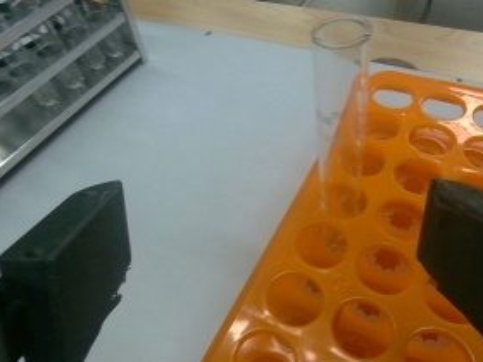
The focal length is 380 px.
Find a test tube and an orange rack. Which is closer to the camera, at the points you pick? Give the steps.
Test tube: pixel (340, 33), depth ≈ 9.4 cm
Orange rack: pixel (344, 338), depth ≈ 11.8 cm
Depths: 9.4 < 11.8
Closer to the camera: test tube
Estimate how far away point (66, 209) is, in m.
0.082
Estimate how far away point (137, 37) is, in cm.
28.7
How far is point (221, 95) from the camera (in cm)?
27.0
